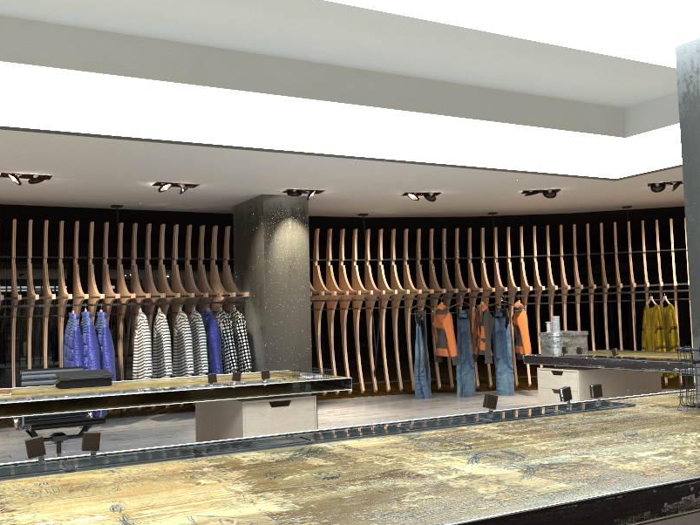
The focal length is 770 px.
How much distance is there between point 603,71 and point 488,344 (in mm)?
6237

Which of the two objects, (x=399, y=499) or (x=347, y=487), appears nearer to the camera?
(x=399, y=499)

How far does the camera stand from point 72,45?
4090 mm

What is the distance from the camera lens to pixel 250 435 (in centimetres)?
543

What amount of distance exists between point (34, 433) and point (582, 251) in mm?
19031

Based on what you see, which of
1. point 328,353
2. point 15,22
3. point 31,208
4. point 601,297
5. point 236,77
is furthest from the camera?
point 601,297

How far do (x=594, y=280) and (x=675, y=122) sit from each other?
58.6ft

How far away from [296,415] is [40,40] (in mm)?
3009

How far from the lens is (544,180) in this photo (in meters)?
9.30

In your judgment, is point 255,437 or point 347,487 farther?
point 255,437

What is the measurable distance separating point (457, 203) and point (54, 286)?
30.7 ft

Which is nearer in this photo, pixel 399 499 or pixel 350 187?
pixel 399 499

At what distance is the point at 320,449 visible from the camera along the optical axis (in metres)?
2.71

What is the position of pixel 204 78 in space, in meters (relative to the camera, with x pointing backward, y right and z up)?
(-4.41, -0.83, 1.05)

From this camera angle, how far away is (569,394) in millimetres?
3639

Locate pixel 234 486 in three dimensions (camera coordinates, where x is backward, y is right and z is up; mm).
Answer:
(-2163, -320, -622)

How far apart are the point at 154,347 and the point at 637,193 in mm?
6778

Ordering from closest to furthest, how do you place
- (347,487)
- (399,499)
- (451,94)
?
(399,499) < (347,487) < (451,94)

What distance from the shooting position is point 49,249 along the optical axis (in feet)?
52.1

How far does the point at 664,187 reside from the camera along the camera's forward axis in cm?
974

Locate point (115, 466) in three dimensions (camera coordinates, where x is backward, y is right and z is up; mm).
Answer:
(-2494, -749, -650)

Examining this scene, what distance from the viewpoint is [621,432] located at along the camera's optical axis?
286 cm

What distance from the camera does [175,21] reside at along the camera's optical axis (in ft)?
13.3
